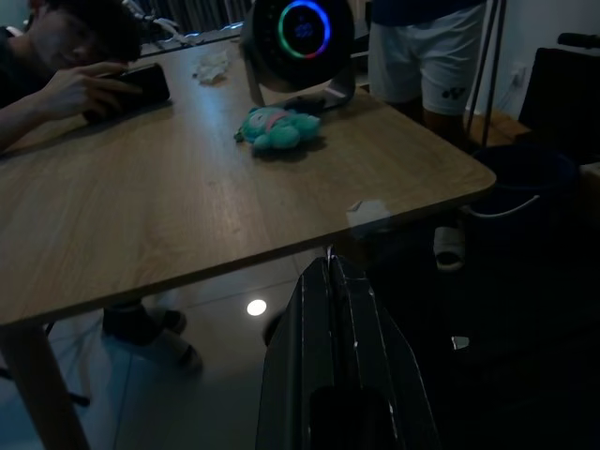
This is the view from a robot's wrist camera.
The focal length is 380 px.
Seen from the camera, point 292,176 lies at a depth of 15.7 in.
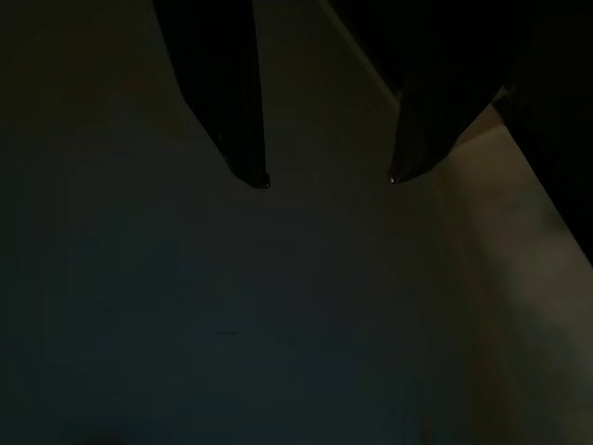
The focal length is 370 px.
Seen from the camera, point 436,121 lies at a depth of 3.1 in.
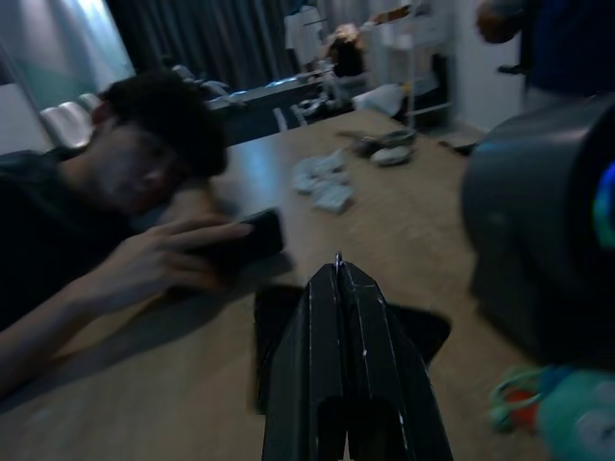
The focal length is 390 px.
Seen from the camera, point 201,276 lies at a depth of 16.3 in.
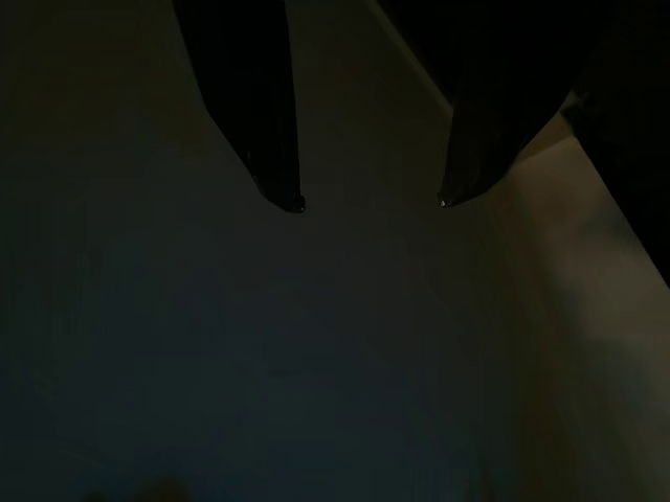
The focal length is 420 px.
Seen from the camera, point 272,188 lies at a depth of 3.6 in.
